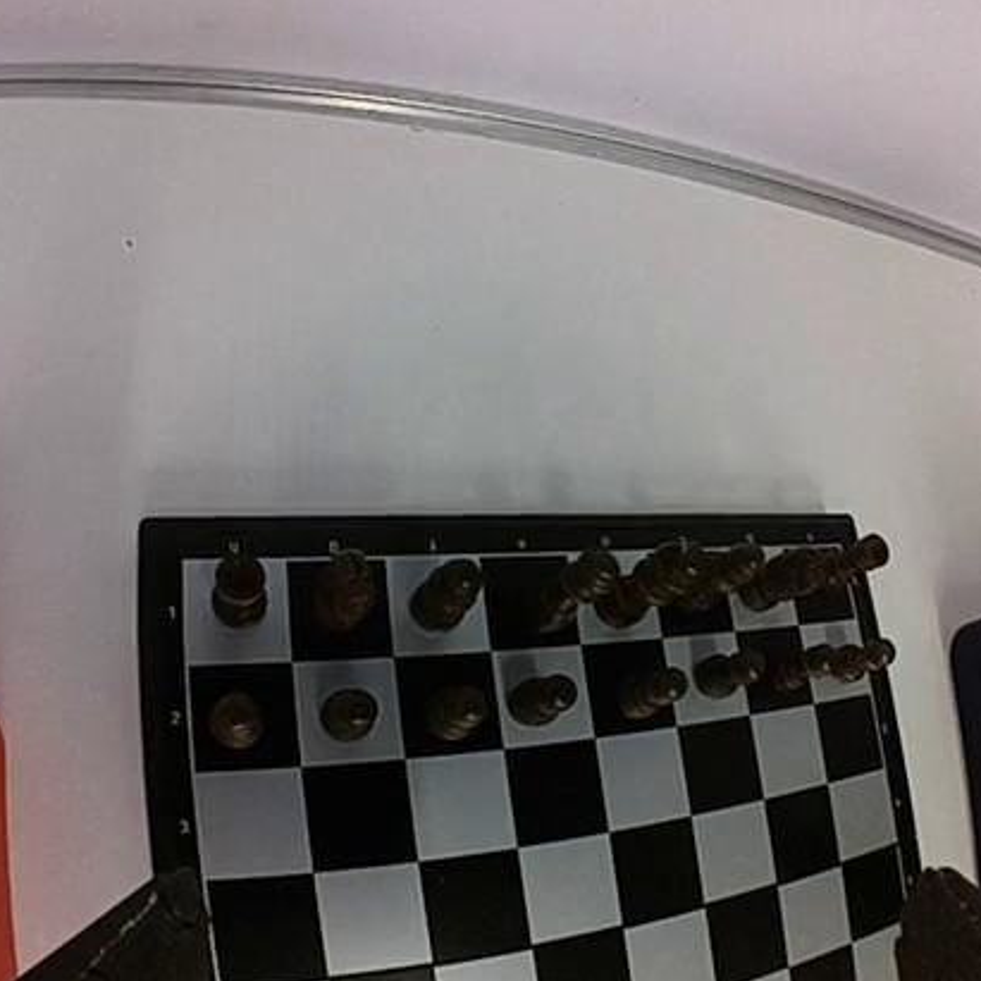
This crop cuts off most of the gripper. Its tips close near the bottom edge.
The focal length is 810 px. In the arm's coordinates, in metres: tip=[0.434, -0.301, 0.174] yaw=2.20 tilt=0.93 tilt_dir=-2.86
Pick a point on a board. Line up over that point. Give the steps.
Board: pixel (595, 905)
Going straight down, the gripper lands at: (346, 880)
Gap right in the picture ~ 0.079 m
Gap up in the picture ~ -0.007 m
Picture right, in the arm's axes = (cos(yaw), sin(yaw)) = (cos(2.20), sin(2.20)) = (-0.589, 0.808)
Picture up, in the arm's axes = (-sin(yaw), cos(yaw)) = (-0.808, -0.589)
Move = gap right * picture right + gap up * picture up = 0.079 * (-0.589, 0.808) + (-0.007) * (-0.808, -0.589) = (-0.041, 0.068) m
Target = tip + move = (0.434, -0.301) + (-0.041, 0.068) = (0.393, -0.233) m
Distance to move = sqrt((-0.041)**2 + 0.068**2) = 0.079 m
Lined up to begin with (within 0.02 m)? 0.079 >= 0.02, so no
